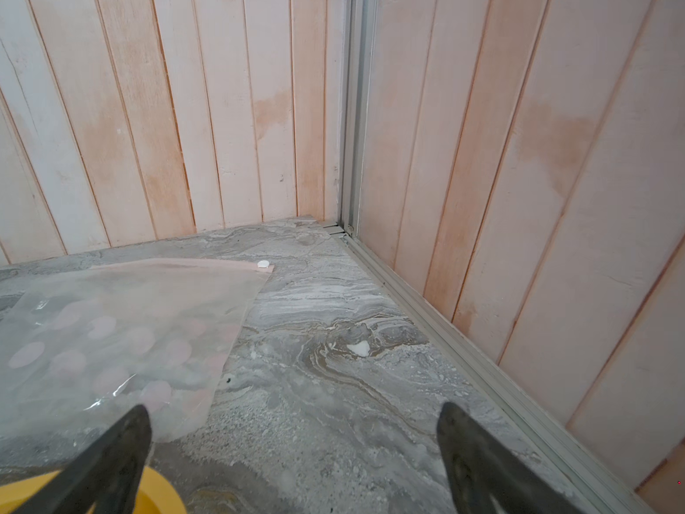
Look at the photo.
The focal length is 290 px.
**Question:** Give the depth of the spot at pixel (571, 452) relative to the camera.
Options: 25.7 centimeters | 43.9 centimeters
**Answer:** 25.7 centimeters

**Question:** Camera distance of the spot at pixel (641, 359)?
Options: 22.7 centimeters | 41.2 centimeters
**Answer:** 22.7 centimeters

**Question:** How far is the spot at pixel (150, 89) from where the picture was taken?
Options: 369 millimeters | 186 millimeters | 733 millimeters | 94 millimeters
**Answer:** 369 millimeters

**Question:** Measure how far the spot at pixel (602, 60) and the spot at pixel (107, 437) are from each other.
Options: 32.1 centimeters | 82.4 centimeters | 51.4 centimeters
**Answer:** 32.1 centimeters

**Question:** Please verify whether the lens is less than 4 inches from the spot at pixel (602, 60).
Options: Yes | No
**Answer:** No

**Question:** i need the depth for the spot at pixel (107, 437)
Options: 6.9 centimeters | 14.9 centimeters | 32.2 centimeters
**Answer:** 6.9 centimeters

